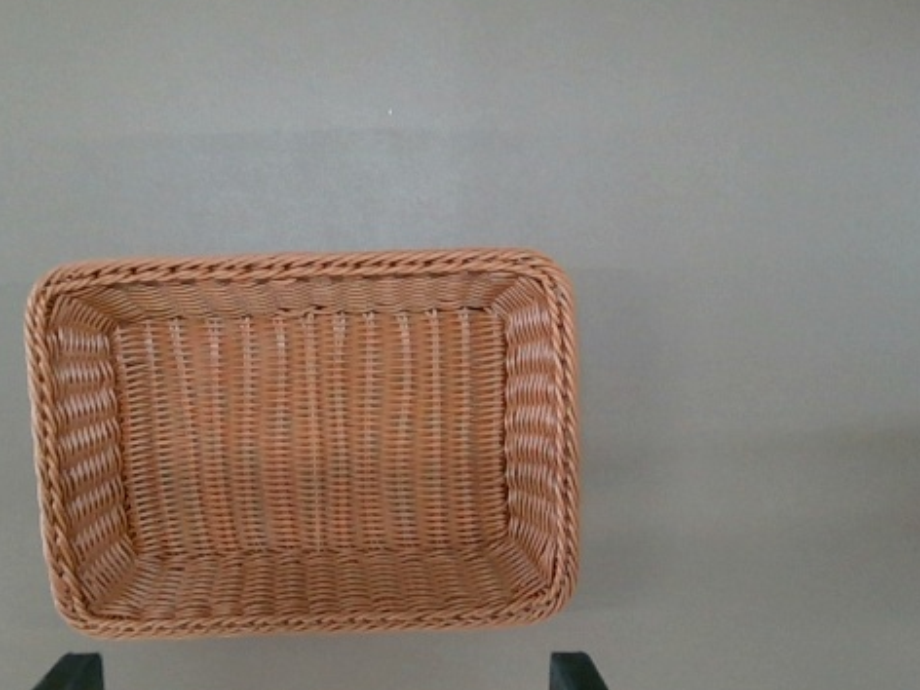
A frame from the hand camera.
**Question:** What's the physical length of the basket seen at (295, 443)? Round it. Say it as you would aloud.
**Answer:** thirty-four centimetres

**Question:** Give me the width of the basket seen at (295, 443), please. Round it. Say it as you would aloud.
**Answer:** twenty-four centimetres

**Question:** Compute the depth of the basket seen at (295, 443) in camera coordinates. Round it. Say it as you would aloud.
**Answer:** fifty-three centimetres

